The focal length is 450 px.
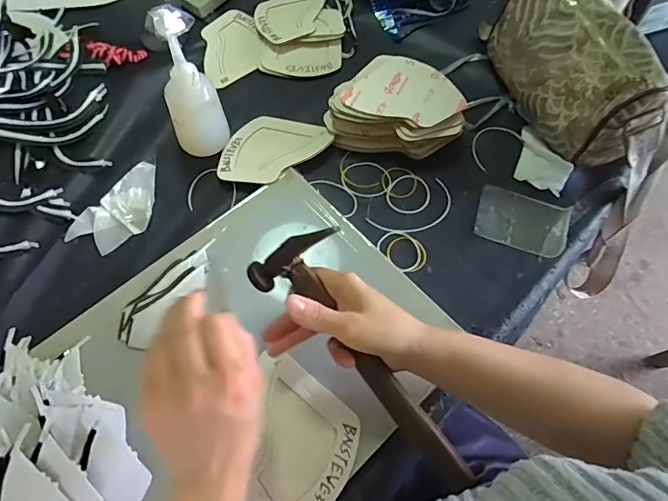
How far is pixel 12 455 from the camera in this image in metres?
0.341

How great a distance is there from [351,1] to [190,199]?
1.350 feet

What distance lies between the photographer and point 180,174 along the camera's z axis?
544 mm

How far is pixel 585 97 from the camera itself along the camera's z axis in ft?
1.644

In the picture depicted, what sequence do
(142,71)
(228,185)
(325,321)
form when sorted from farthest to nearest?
(142,71), (228,185), (325,321)

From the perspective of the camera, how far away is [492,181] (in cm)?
55.9

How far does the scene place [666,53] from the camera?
89.8cm

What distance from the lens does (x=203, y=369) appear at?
293 mm

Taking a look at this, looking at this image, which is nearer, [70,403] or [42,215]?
[70,403]

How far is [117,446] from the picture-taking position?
37.5 cm

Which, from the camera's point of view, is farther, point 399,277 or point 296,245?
point 399,277

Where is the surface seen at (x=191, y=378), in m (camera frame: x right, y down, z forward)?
(-0.090, 0.081, 0.290)

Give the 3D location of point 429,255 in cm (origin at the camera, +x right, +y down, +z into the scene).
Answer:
(11.0, 0.5, 51.6)

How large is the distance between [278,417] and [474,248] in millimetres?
287

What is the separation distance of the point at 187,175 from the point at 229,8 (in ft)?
1.015

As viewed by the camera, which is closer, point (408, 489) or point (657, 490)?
point (657, 490)

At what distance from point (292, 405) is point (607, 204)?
1.501 ft

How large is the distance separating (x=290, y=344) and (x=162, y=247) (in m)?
0.209

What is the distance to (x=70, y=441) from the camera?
0.364m

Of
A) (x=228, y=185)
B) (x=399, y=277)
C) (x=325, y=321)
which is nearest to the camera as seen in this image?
(x=325, y=321)

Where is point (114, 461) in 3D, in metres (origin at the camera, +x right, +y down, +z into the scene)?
(-0.177, 0.169, 0.373)

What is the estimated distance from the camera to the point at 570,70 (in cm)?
51.0

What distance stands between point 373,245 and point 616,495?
11.93 inches
